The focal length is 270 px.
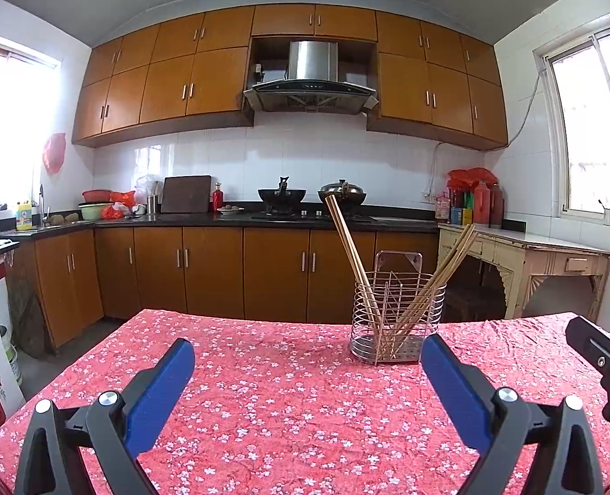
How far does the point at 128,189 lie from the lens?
2.004m

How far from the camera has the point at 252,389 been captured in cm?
32.0

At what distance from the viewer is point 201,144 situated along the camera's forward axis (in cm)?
196.7

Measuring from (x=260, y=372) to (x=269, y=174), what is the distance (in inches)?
71.21

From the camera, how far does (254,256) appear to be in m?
1.527

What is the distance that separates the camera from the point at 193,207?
1945 millimetres

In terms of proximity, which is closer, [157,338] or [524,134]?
[157,338]

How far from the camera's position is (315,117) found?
1.945 metres

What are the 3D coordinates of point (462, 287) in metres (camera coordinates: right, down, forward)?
(0.893, 0.219, 1.362)

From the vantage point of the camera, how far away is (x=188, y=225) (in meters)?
1.493

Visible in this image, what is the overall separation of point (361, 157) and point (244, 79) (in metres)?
1.034

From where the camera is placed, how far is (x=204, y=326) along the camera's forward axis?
0.489m

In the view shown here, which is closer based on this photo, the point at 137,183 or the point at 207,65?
the point at 207,65

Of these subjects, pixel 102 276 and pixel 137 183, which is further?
pixel 137 183

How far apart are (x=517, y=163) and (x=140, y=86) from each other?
9.495 ft

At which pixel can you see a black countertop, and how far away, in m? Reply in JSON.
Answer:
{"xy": [230, 219], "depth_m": 1.558}

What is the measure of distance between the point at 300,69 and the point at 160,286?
5.576 ft

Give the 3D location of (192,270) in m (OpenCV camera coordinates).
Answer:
(-0.669, 0.134, 1.538)
